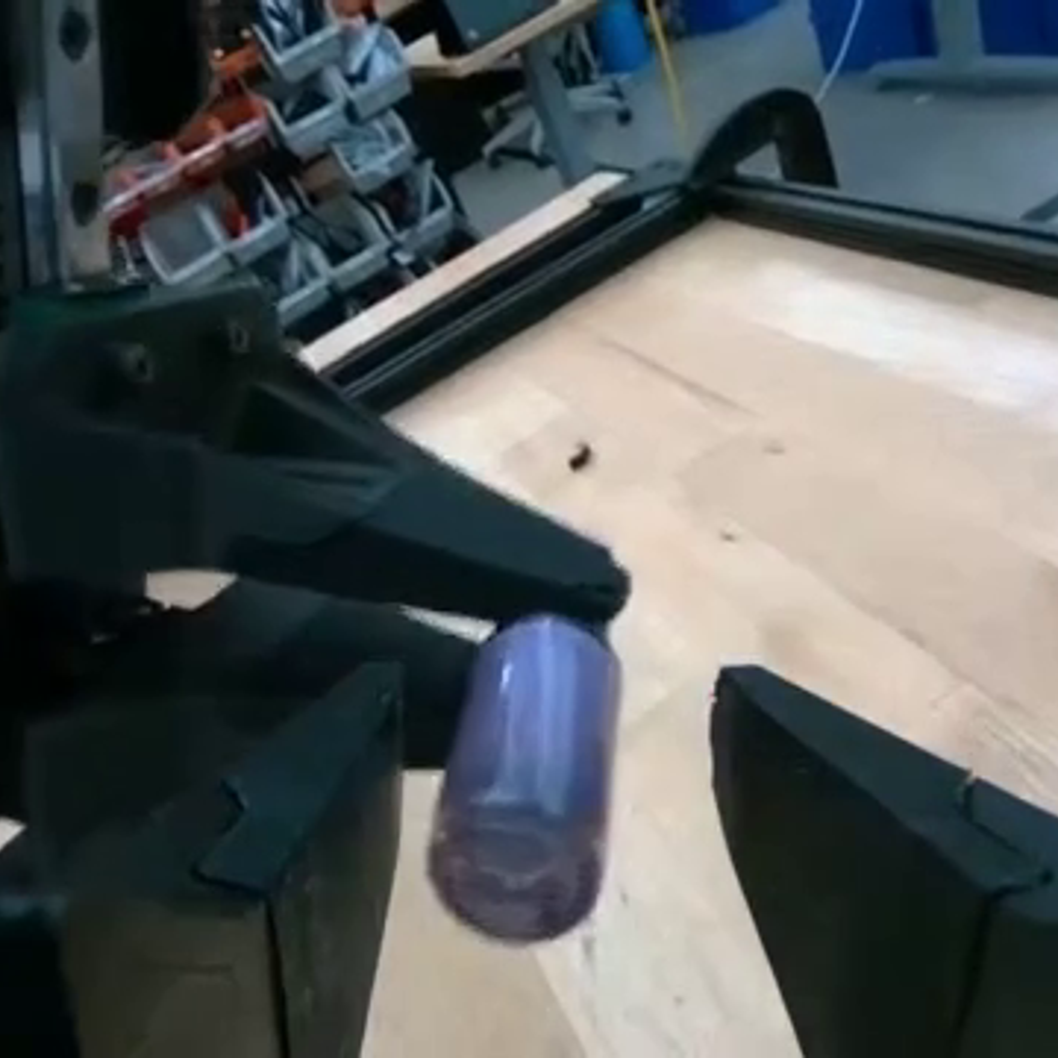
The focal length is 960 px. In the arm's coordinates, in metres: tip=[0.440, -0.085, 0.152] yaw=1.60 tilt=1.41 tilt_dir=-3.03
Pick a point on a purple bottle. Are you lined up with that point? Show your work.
Purple bottle: at (518, 841)
Spot straight below the gripper: (552, 696)
Gap right in the image ≈ -0.003 m
Gap up in the image ≈ -0.023 m
Image right, in the arm's axes = (cos(yaw), sin(yaw)) = (cos(1.60), sin(1.60)) = (-0.029, 1.000)
Image up, in the arm's axes = (-sin(yaw), cos(yaw)) = (-1.000, -0.029)
Move = gap right * image right + gap up * image up = -0.003 * (-0.029, 1.000) + (-0.023) * (-1.000, -0.029) = (0.023, -0.002) m
Goal = tip + move = (0.440, -0.085) + (0.023, -0.002) = (0.463, -0.087) m
Distance to move = sqrt(0.023^2 + (-0.002)^2) = 0.023 m
Lined up (within 0.02 m)? 0.023 >= 0.02, so no
